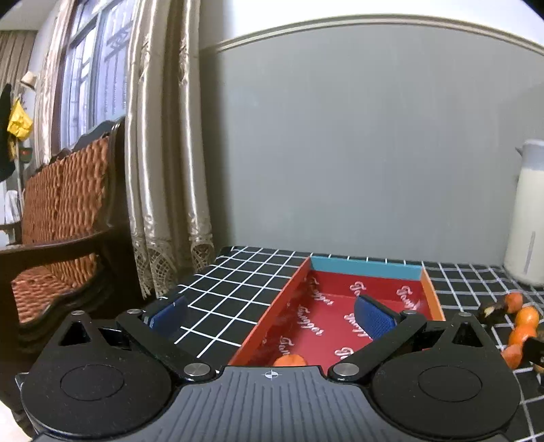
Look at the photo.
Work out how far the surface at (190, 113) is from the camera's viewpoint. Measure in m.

0.534 m

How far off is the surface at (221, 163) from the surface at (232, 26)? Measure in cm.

40.9 cm

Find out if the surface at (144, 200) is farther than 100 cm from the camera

no

